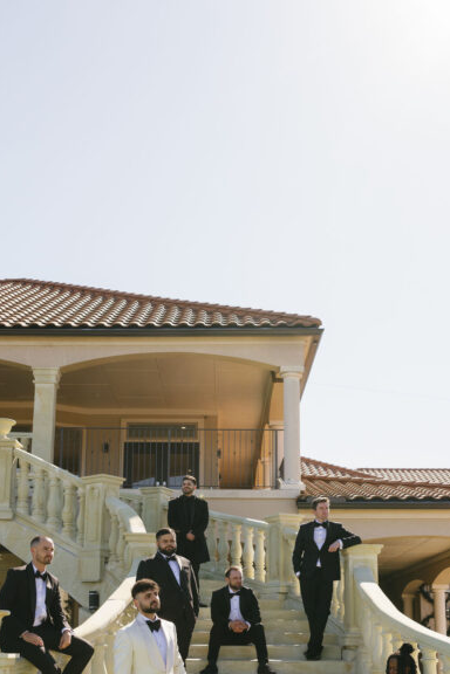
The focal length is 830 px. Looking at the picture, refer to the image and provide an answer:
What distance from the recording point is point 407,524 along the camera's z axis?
15.0 meters

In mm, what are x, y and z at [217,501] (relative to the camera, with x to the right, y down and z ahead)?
(-133, 2875, 14195)

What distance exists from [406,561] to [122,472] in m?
7.46

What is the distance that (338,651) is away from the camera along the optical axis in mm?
8729

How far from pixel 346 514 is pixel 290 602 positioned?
4616 mm

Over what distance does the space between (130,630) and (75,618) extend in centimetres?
918

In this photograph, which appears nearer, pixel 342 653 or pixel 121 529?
pixel 342 653

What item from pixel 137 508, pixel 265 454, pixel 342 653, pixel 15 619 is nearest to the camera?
pixel 15 619

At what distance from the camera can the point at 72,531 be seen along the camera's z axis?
11114mm

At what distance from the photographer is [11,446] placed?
470 inches

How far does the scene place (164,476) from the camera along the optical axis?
737 inches

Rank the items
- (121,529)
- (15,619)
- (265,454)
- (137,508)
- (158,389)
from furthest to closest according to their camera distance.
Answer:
(265,454) → (158,389) → (137,508) → (121,529) → (15,619)

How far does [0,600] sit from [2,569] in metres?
11.4

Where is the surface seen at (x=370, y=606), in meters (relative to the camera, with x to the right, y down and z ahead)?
(1.43, 2.64, 7.84)

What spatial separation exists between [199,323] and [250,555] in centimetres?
533

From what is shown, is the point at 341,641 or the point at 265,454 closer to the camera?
the point at 341,641

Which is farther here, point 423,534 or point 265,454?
point 265,454

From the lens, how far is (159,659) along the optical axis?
5522 mm

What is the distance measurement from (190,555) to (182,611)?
89.5 inches

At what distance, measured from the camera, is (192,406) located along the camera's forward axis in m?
19.5

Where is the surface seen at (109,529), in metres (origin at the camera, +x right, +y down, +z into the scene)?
(-1.54, 2.57, 10.82)

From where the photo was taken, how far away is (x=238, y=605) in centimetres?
852

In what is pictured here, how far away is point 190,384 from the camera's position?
17829 millimetres
